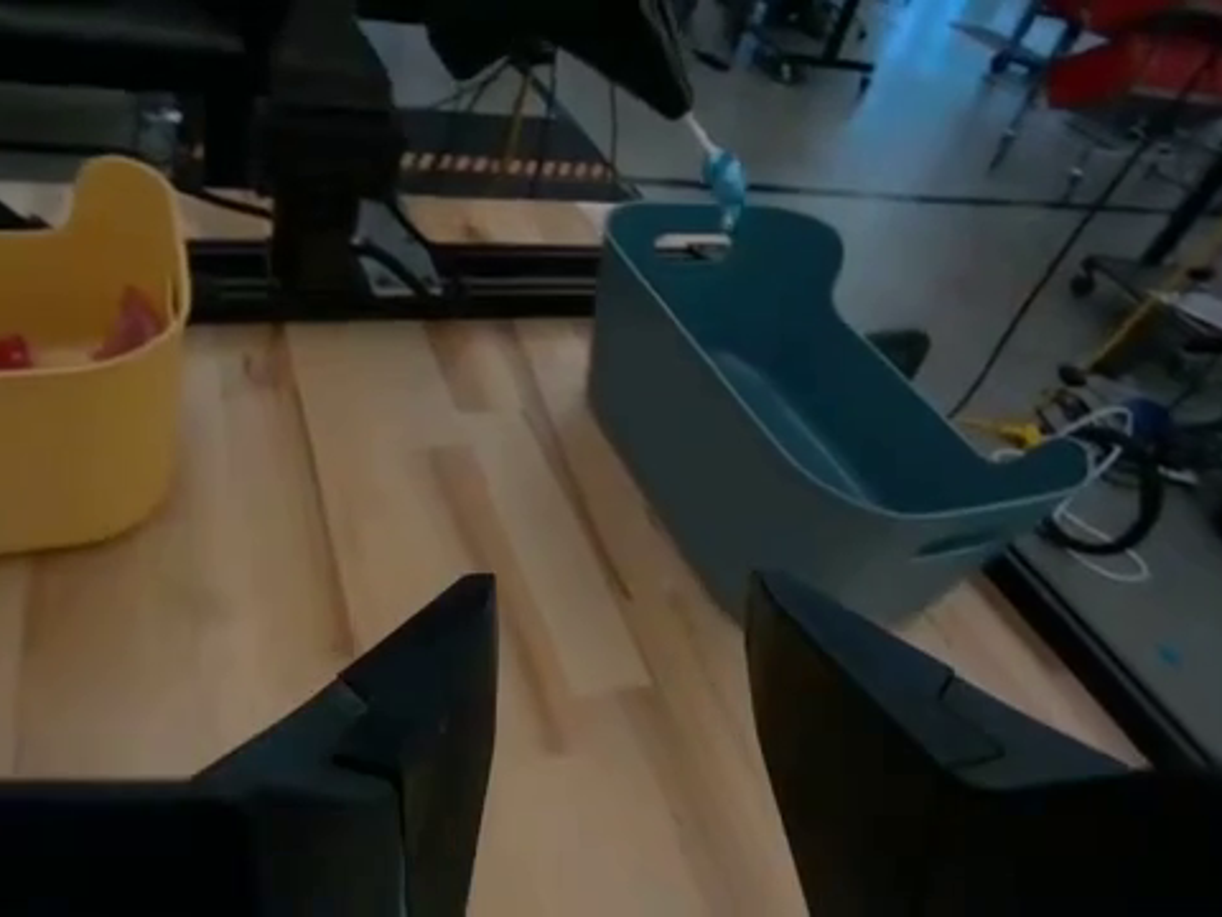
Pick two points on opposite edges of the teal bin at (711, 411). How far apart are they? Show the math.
True size ≈ 25.7 cm
Opposite edges: (602, 265), (961, 578)
Size in pixels = √((961 - 602)² + (578 - 265)²) = 476 px
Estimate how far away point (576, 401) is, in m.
0.555
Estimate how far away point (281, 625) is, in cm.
38.4
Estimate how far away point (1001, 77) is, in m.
4.956
